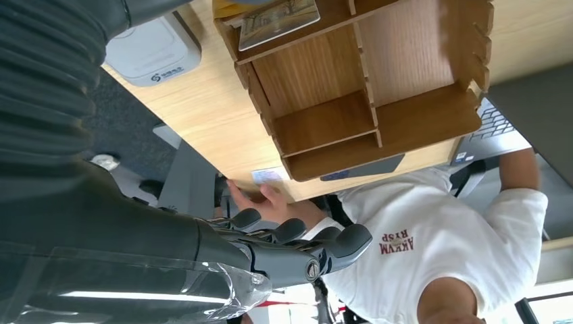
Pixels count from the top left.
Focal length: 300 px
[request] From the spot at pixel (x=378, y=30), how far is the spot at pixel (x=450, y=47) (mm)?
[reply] 80 millimetres
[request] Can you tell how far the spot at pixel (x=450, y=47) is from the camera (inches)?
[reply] 11.9 inches
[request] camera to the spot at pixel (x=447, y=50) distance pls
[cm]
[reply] 30.5 centimetres
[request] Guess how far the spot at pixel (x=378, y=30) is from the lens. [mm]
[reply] 288 millimetres
